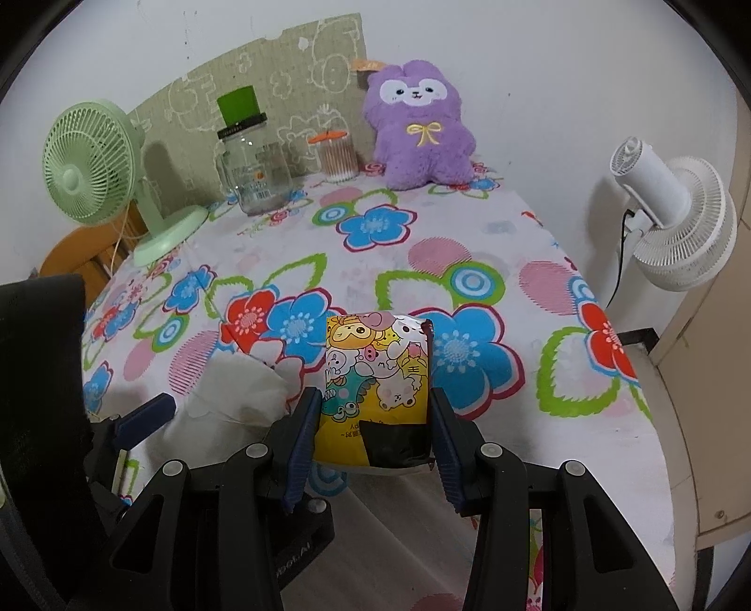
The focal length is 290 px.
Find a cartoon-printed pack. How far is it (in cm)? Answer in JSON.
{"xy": [376, 372], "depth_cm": 11.8}
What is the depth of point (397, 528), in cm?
11.0
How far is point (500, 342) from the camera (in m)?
0.170
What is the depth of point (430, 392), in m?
0.113
